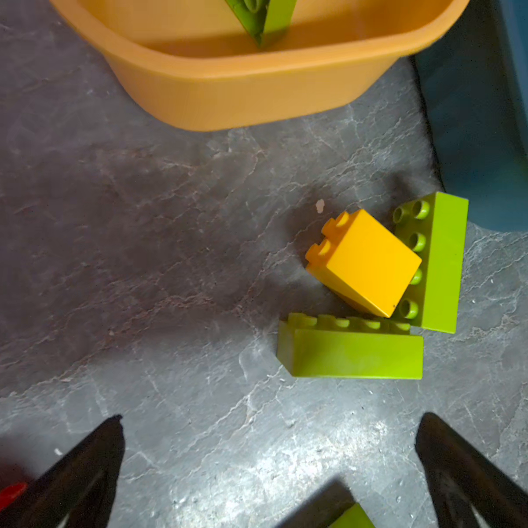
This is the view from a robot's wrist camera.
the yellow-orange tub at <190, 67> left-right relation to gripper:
Left.
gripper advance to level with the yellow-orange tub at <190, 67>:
5 centimeters.
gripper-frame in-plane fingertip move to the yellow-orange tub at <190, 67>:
Left 2 centimeters, up 10 centimeters.
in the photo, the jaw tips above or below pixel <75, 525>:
Above.
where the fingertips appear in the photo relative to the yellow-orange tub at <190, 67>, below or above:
Below.
